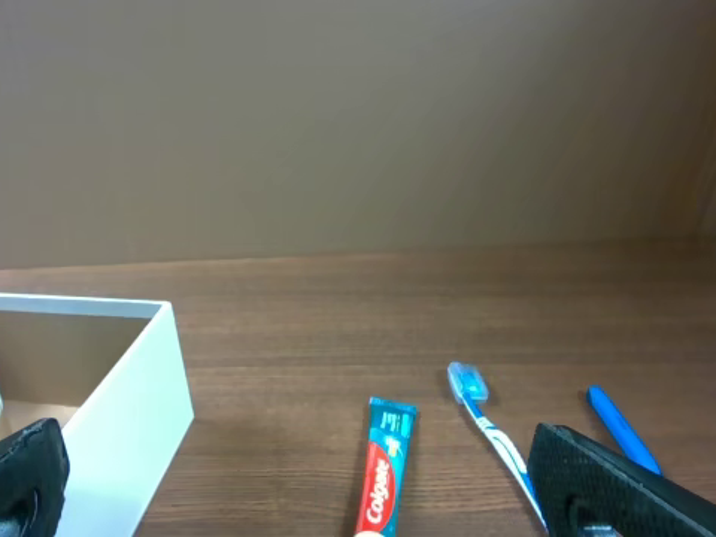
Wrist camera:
1. which of the surface at (498, 106) and the surface at (334, 448) does the camera see from farther away
surface at (498, 106)
2. Identify the one closer to the camera: the surface at (369, 500) or the surface at (394, 79).
surface at (369, 500)
3. Can you see whether the surface at (446, 458) or the surface at (196, 299) is farther from the camera?
surface at (196, 299)
4. What's the camera depth reading for the surface at (689, 41), in centimetres? Digits only.
56.6
5. Estimate the true distance between the surface at (394, 79) and the surface at (334, 448). [centimetres] Digits only.
39.8
